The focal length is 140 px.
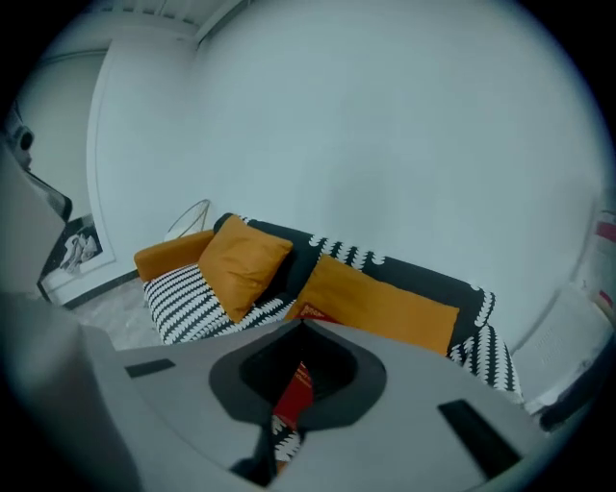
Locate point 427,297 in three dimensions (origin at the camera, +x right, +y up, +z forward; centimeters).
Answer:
(40.6, -16.7, 38.7)

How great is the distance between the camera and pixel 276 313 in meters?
0.563

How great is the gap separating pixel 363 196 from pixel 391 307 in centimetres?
38.7

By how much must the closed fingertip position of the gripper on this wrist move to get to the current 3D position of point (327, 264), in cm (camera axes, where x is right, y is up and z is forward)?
(8.3, -0.8, 39.6)

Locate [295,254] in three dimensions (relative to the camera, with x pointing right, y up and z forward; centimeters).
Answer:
(-4.4, -3.0, 63.3)

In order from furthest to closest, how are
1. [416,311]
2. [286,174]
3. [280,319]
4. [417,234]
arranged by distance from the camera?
[286,174]
[280,319]
[417,234]
[416,311]

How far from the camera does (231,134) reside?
73.7cm

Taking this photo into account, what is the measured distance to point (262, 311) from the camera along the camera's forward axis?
1.757ft

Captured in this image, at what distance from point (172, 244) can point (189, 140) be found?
3.910 feet

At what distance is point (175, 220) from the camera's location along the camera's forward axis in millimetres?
1419

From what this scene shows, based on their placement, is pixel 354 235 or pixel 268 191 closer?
pixel 354 235

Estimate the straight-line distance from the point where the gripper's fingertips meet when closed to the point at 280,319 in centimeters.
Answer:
50.4

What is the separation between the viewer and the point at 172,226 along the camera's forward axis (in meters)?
1.319

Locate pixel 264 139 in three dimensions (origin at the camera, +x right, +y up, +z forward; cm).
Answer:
(-21.5, 55.6, 63.3)

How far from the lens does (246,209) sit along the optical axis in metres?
0.841

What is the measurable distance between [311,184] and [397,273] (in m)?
0.484

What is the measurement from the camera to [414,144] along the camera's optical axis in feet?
1.141

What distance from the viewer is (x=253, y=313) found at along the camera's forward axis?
52.7 centimetres

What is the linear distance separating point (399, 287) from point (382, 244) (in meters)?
0.169

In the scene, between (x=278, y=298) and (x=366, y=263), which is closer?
(x=366, y=263)

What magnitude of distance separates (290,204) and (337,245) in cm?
29.8

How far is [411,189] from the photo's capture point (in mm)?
401

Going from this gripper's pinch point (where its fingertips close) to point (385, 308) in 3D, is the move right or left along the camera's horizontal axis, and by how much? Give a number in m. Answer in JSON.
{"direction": "right", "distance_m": 0.238}

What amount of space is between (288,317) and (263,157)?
75.3 cm

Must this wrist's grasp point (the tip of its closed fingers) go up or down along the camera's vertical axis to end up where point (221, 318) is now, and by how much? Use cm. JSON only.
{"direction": "down", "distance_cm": 21.7}

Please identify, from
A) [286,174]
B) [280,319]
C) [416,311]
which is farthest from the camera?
[286,174]

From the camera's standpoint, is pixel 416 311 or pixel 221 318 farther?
pixel 221 318
